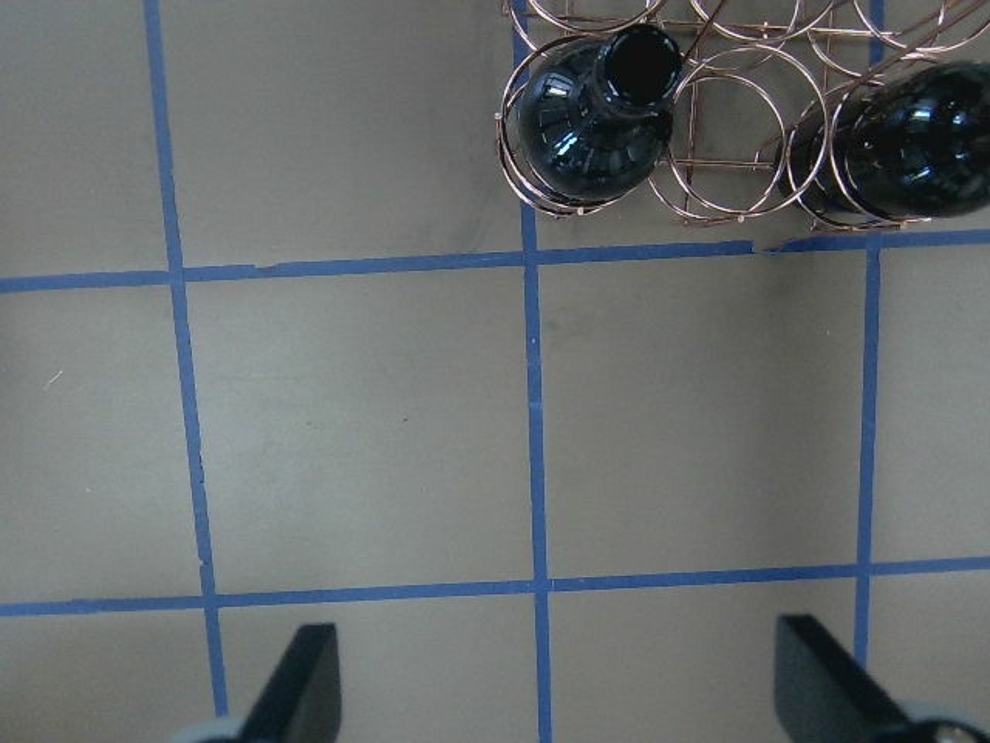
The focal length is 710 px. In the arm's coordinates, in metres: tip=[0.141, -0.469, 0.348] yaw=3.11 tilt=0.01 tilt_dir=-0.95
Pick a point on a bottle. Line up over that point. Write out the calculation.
Bottle: at (596, 76)
Where the gripper would land: (519, 410)
Offset right in the picture ≈ 0.022 m
Offset up in the picture ≈ 0.151 m
Picture right, in the arm's axes = (cos(yaw), sin(yaw)) = (cos(3.11), sin(3.11)) = (-1.000, 0.032)
Picture up, in the arm's axes = (-sin(yaw), cos(yaw)) = (-0.032, -1.000)
Move = offset right × picture right + offset up × picture up = 0.022 × (-1.000, 0.032) + 0.151 × (-0.032, -1.000) = (-0.027, -0.150) m
Goal = tip + move = (0.141, -0.469) + (-0.027, -0.150) = (0.114, -0.619) m
Distance to move = √((-0.027)² + (-0.150)²) = 0.152 m
Lined up before the move (within 0.02 m)? 0.152 ≥ 0.02, so no
